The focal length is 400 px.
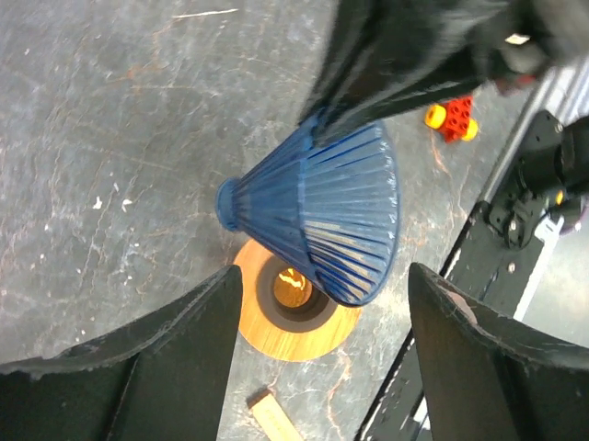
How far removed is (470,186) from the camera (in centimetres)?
49.8

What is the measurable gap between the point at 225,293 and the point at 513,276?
481mm

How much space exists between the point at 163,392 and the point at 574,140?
48.7cm

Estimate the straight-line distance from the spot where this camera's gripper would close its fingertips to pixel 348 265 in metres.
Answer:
0.055

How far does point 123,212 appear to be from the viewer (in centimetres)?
39.5

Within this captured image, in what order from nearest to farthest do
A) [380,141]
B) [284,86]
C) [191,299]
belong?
[191,299] < [380,141] < [284,86]

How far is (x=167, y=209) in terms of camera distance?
40.5cm

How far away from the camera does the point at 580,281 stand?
0.524 m

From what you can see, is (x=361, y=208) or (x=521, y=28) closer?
(x=521, y=28)

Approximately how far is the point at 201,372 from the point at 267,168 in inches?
3.99

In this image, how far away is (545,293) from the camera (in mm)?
507

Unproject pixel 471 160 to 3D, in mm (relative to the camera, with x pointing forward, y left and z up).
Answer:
(503, -232, 79)

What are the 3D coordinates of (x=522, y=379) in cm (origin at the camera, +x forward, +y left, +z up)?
(5.9, -3.5, -2.5)

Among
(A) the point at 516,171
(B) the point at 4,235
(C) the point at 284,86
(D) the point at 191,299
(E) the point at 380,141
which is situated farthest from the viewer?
(A) the point at 516,171

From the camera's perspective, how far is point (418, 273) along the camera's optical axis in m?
0.128

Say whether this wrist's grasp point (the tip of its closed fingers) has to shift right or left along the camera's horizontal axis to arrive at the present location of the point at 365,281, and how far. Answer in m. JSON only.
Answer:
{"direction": "right", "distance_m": 0.024}

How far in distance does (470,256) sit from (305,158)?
400 mm

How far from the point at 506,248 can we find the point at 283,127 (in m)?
0.325

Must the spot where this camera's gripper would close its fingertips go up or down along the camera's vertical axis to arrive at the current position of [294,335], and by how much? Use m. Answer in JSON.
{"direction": "down", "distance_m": 0.062}

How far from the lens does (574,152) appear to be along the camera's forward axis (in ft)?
1.349

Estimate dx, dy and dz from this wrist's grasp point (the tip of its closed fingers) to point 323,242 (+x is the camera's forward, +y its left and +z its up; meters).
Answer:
(0.063, -0.005, 0.007)

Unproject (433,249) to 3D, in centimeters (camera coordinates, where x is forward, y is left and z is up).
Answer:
(47.4, -17.1, -3.6)

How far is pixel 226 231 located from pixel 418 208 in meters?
0.229

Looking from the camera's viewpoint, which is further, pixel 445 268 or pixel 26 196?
pixel 445 268

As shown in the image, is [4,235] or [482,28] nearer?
[482,28]

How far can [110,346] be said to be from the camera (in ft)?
0.260

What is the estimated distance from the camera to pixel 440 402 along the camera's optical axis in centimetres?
10.4
